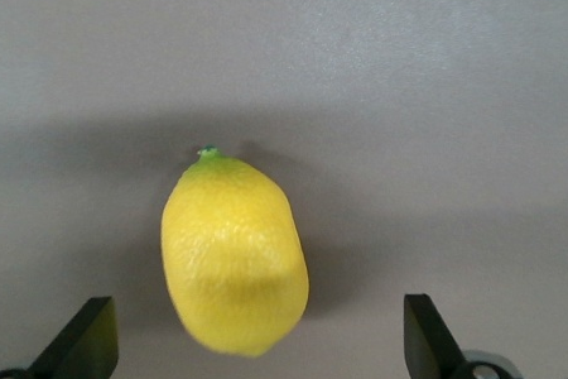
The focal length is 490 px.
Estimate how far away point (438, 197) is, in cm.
24.4
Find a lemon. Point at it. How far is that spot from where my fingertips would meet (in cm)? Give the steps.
Where the fingertips would meet: at (261, 302), depth ~ 16.4 cm
Lemon: at (235, 253), depth ~ 19.3 cm
Ahead = object depth - fingertip depth = 19.3 - 16.4 = 2.9 cm
Right of the fingertips ~ -1.2 cm
Down from the fingertips ~ -0.9 cm
Straight-line distance = sqrt(ahead**2 + right**2 + down**2) = sqrt(2.9**2 + (-1.2)**2 + (-0.9)**2) = 3.3 cm
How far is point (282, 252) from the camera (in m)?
0.201
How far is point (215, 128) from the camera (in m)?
0.241
